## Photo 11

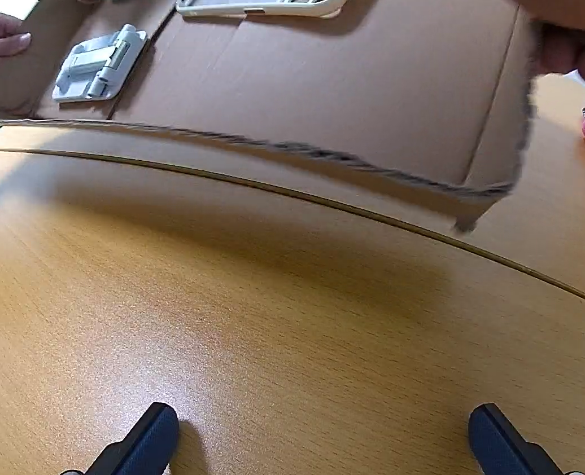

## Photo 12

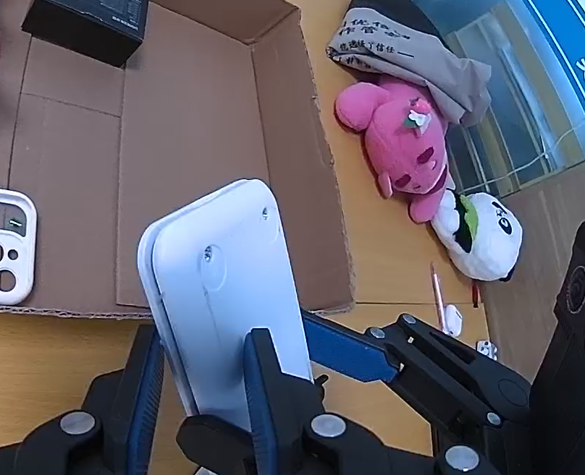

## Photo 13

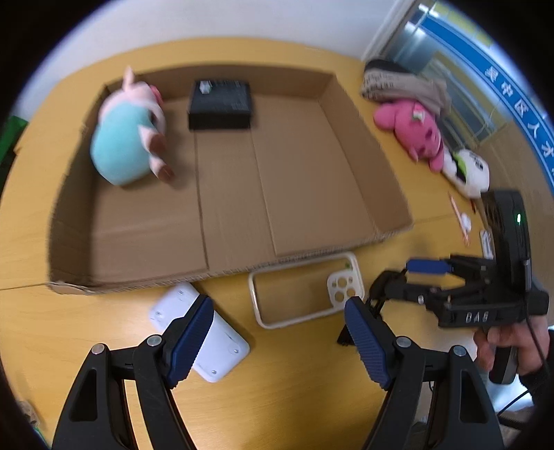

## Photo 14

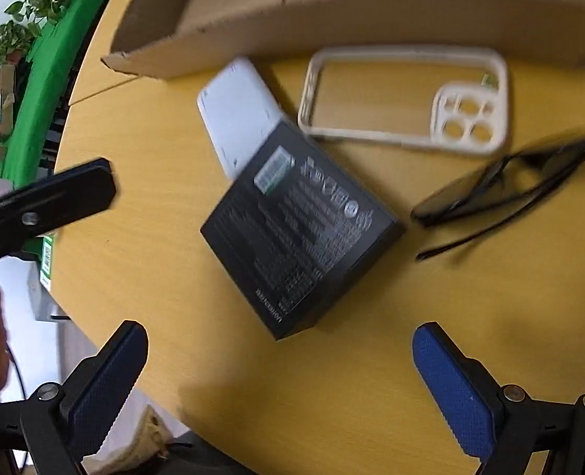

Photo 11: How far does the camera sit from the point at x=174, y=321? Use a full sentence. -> From where the picture was taken, the point at x=174, y=321 is about 0.133 m away.
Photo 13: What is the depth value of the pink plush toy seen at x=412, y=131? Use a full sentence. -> In camera coordinates, the pink plush toy seen at x=412, y=131 has a depth of 0.367 m.
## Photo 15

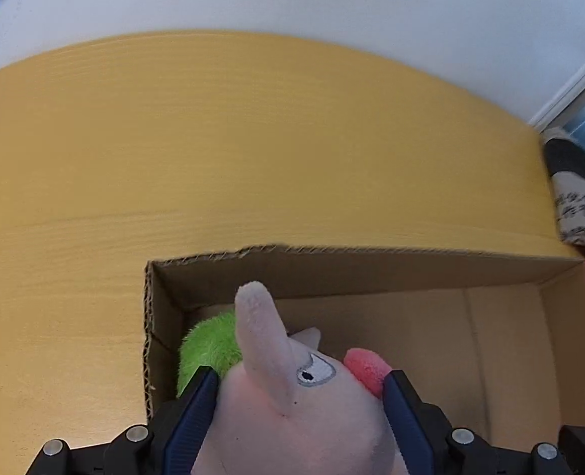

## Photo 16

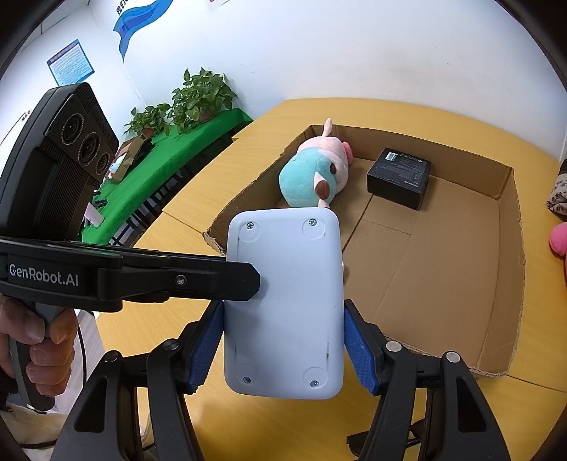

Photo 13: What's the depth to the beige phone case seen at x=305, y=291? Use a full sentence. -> Relative to the camera, the beige phone case seen at x=305, y=291 sits at a depth of 0.256 m.
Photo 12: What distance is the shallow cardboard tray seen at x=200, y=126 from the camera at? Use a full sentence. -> Along the camera's viewing axis, the shallow cardboard tray seen at x=200, y=126 is 0.398 m out.
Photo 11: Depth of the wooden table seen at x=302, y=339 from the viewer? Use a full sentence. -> From the lens, the wooden table seen at x=302, y=339 is about 0.118 m away.
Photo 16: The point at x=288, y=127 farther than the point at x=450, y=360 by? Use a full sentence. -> Compared with the point at x=450, y=360, the point at x=288, y=127 is farther from the lens by 0.590 m.
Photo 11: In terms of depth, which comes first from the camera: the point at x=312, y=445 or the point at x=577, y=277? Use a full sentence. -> Comparing the point at x=312, y=445 with the point at x=577, y=277, the nearer to the camera is the point at x=312, y=445.
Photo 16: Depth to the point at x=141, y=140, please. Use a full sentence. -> The point at x=141, y=140 lies at roughly 1.112 m from the camera.
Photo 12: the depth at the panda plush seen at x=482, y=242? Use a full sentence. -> The panda plush seen at x=482, y=242 is at a depth of 0.673 m.
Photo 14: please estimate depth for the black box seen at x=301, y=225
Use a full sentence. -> The distance between the camera and the black box seen at x=301, y=225 comes out to 0.183 m.
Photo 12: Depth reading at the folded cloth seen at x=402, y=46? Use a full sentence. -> The range from the camera to the folded cloth seen at x=402, y=46 is 0.637 m.
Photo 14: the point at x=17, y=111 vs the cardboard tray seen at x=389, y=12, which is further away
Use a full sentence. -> Of the point at x=17, y=111 and the cardboard tray seen at x=389, y=12, the camera is farther from the point at x=17, y=111.
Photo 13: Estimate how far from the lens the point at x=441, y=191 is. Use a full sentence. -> Measured from the camera, the point at x=441, y=191 is 0.423 m away.
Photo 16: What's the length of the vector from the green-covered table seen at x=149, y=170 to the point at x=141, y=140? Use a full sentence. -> In the real scene, the green-covered table seen at x=149, y=170 and the point at x=141, y=140 are separated by 0.461 m, point to point.
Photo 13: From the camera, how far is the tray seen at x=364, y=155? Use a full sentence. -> The estimated depth of the tray seen at x=364, y=155 from the camera is 0.306 m.
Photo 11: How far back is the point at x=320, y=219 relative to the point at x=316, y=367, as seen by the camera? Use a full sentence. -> Seen from the camera, the point at x=320, y=219 lies further off than the point at x=316, y=367 by about 0.056 m.
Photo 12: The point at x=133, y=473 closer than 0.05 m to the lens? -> No
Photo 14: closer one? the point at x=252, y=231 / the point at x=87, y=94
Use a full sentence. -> In the comparison between the point at x=252, y=231 and the point at x=87, y=94, the closer to the camera is the point at x=252, y=231.
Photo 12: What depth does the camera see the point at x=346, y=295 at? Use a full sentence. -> In camera coordinates, the point at x=346, y=295 has a depth of 0.365 m.
